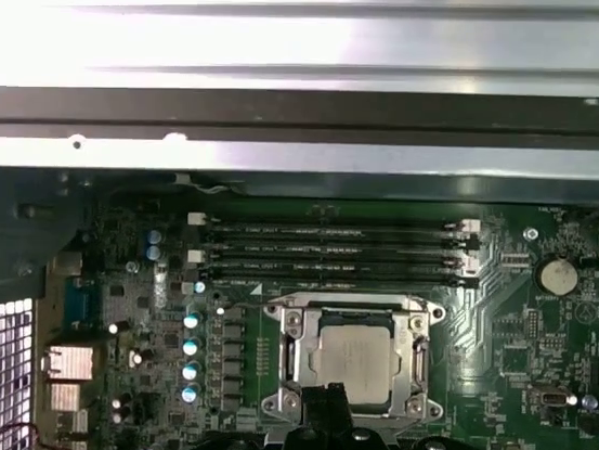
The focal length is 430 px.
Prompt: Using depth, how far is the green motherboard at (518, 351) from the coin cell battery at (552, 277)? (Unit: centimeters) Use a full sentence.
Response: From the green motherboard at (518, 351) to the coin cell battery at (552, 277) it is 4.6 cm.

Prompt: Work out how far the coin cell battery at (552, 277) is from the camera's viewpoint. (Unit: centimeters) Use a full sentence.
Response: In this image, the depth of the coin cell battery at (552, 277) is roughly 23.6 cm.

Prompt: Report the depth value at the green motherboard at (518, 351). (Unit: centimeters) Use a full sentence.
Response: The range from the camera to the green motherboard at (518, 351) is 24.1 cm.

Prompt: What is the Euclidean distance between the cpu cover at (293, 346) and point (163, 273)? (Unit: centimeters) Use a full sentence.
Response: The estimated distance from point (163, 273) to the cpu cover at (293, 346) is 8.5 cm.

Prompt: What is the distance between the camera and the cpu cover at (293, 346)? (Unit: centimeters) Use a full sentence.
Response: The cpu cover at (293, 346) appears at a camera distance of 23.9 cm.

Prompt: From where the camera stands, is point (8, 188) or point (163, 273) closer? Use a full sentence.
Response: Comparing how far point (8, 188) and point (163, 273) are from the camera, the nearer is point (8, 188).

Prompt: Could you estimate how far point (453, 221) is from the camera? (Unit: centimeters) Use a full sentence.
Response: Measured from the camera, point (453, 221) is 24.0 cm away.

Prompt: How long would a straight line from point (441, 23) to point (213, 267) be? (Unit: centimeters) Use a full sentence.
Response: Point (441, 23) and point (213, 267) are 20.6 cm apart.

